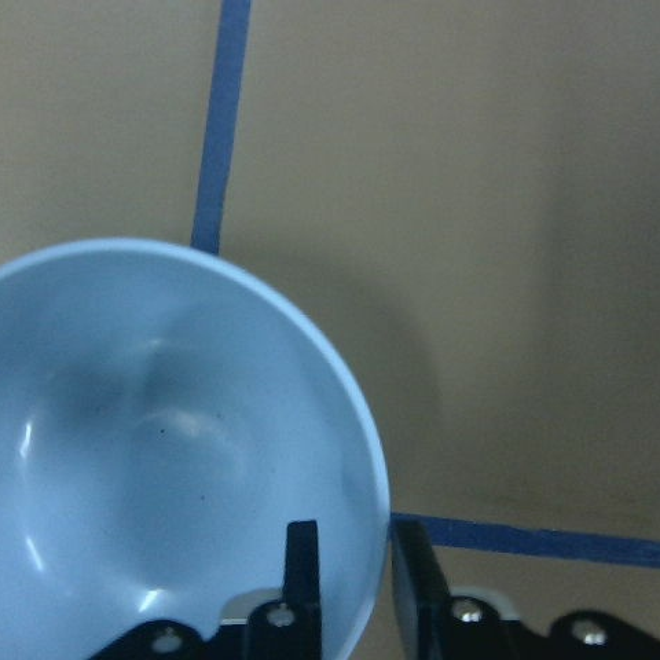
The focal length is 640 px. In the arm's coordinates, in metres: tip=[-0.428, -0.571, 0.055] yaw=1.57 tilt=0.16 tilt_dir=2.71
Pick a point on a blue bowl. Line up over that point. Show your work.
Blue bowl: pixel (121, 454)
Spot straight below the gripper: (349, 551)
Error right in the image ≈ -0.067 m
Error up in the image ≈ 0.021 m
Image right, in the arm's axes = (cos(yaw), sin(yaw)) = (cos(1.57), sin(1.57)) = (0.001, 1.000)
Image up, in the arm's axes = (-sin(yaw), cos(yaw)) = (-1.000, 0.001)
Move = error right · image right + error up · image up = -0.067 · (0.001, 1.000) + 0.021 · (-1.000, 0.001) = (-0.021, -0.067) m
Target = tip + move = (-0.428, -0.571) + (-0.021, -0.067) = (-0.449, -0.638) m
Length of the move = √((-0.021)² + (-0.067)²) = 0.070 m
Lined up to begin with (within 0.02 m)? 0.070 ≥ 0.02, so no
